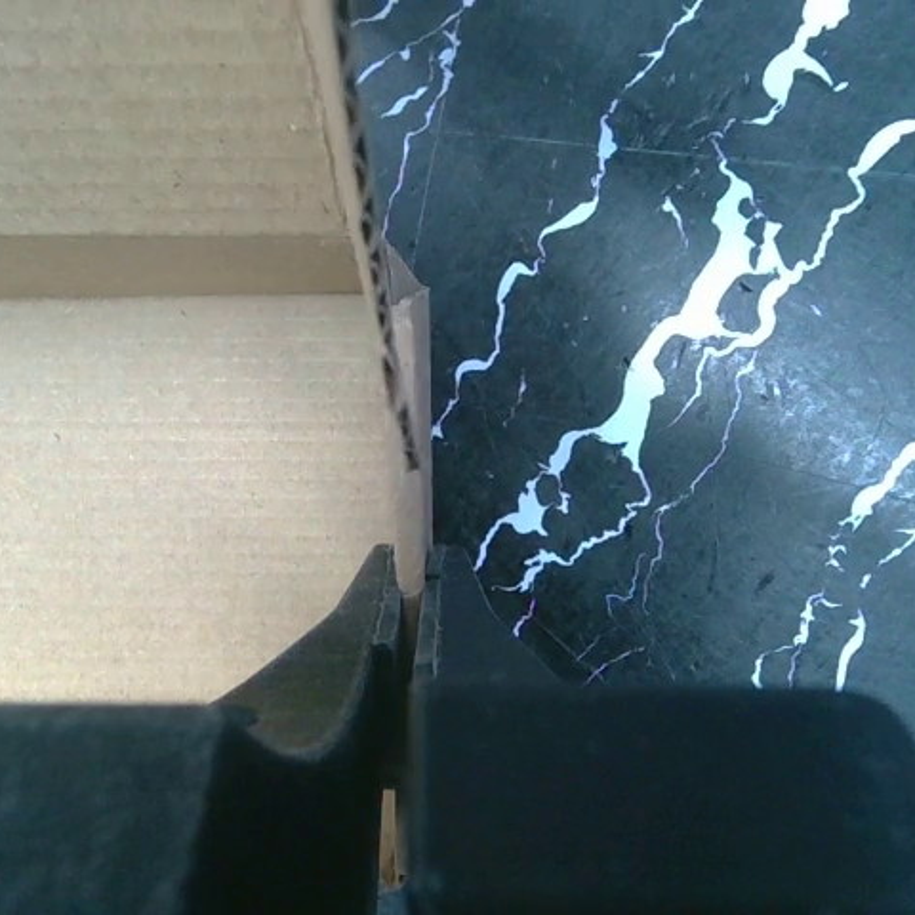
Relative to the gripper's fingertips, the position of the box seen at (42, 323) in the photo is higher.
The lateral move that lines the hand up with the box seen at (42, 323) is 8.1 cm left.
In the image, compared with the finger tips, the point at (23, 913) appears lower.
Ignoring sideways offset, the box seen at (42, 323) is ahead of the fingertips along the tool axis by 5.5 cm.
